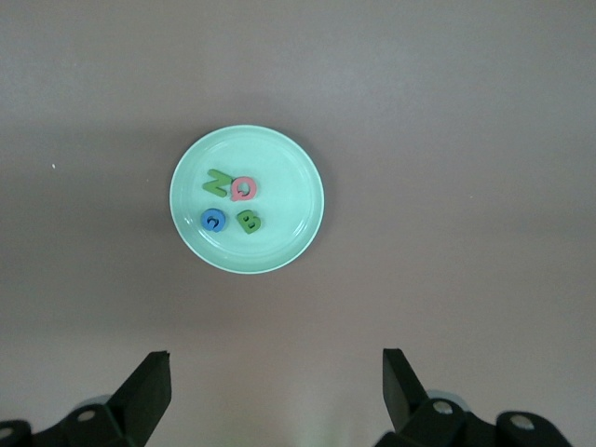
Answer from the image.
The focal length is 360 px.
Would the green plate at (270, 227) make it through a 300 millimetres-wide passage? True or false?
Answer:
true
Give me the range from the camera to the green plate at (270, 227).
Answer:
493 millimetres
